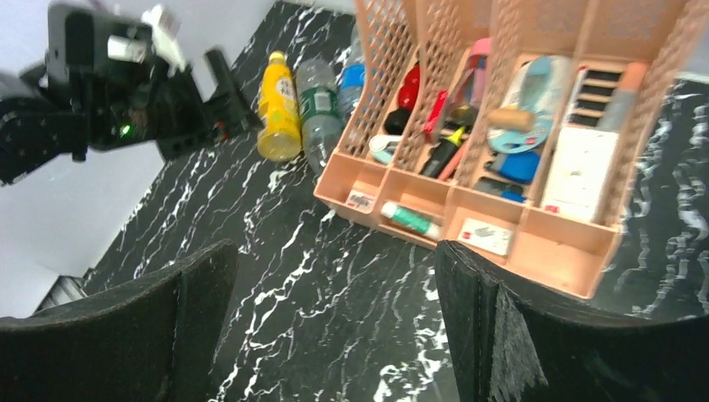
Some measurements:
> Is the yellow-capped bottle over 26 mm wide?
yes
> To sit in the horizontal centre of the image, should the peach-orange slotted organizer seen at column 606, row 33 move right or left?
left
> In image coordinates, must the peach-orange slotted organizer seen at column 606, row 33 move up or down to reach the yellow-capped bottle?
down
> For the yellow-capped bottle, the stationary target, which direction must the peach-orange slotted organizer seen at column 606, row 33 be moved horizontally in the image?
left
